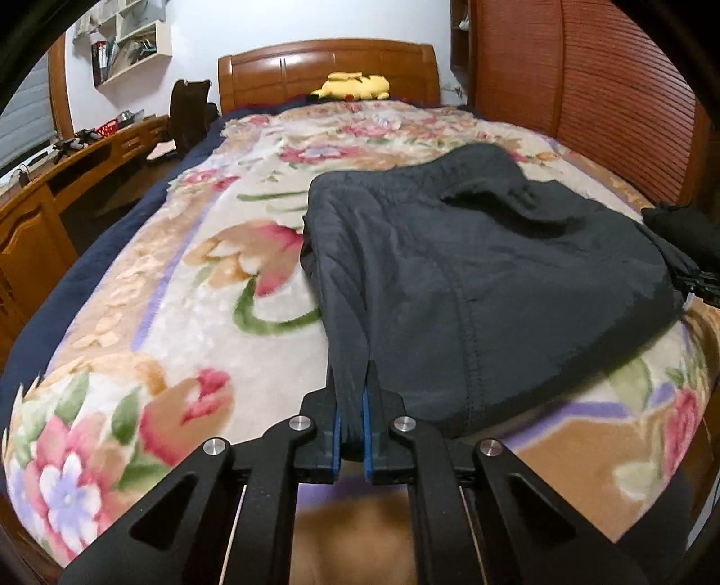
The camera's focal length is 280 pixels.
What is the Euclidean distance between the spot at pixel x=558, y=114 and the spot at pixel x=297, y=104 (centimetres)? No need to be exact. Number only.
121
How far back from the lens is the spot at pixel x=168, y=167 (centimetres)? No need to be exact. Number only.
89
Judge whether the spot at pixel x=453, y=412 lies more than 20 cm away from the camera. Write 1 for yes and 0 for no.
0
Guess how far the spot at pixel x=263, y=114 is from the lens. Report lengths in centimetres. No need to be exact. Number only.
111
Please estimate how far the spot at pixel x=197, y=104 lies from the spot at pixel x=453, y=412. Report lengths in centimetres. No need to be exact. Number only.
138
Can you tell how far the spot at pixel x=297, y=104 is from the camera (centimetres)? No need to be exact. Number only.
113
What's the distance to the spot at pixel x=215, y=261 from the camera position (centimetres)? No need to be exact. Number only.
27
